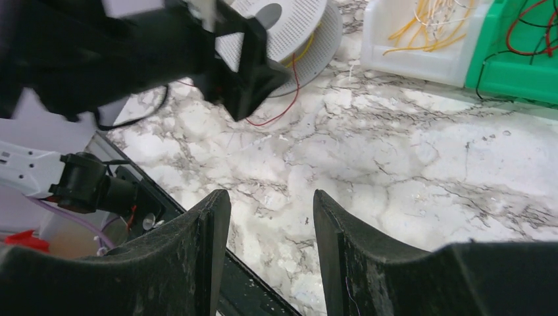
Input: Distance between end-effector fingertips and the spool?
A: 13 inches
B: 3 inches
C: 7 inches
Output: A
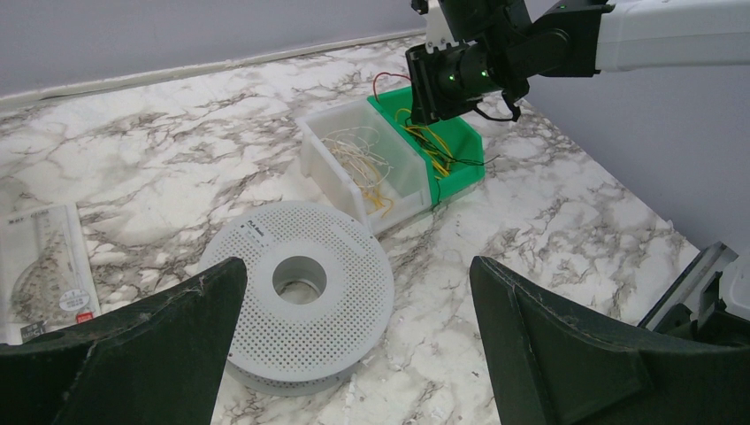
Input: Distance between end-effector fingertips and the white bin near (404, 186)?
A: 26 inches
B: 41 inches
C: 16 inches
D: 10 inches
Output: C
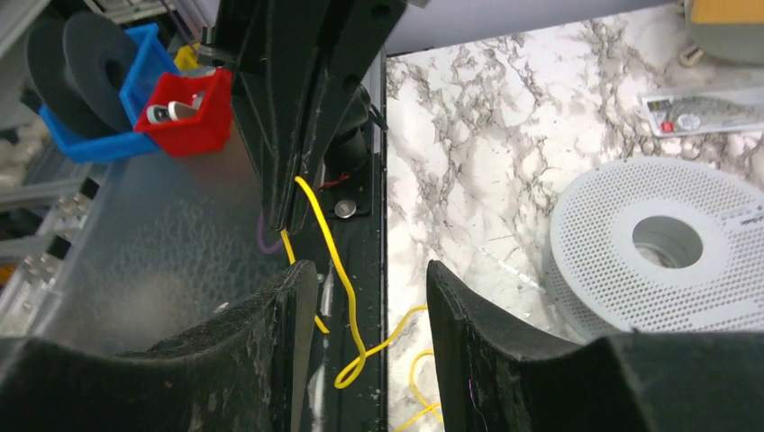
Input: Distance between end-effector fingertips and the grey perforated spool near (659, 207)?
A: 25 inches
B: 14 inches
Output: B
